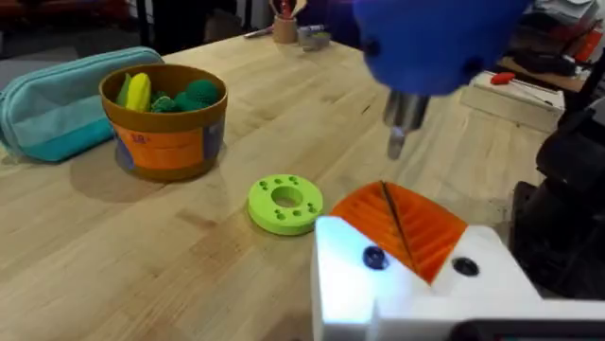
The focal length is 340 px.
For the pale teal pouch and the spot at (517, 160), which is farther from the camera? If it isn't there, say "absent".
The spot at (517, 160).

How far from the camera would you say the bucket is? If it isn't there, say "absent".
Around 0.369m.

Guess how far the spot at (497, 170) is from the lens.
Around 0.540m.

